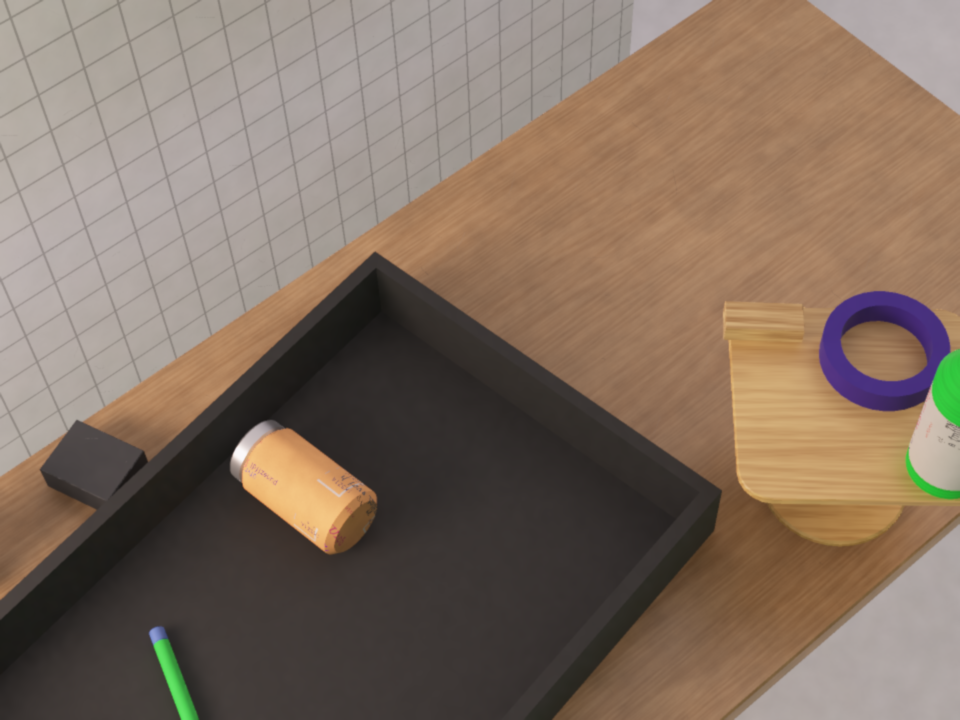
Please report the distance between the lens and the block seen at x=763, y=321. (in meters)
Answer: 1.46 m
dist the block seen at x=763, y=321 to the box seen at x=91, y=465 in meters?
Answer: 0.61 m
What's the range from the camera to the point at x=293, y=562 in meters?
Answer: 1.52 m
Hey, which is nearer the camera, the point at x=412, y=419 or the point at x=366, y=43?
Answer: the point at x=412, y=419
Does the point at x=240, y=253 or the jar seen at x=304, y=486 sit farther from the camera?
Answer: the point at x=240, y=253
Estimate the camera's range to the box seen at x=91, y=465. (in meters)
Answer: 1.54 m
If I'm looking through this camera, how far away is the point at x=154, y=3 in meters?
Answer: 1.61 m
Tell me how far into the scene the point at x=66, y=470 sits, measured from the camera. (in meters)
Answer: 1.54 m
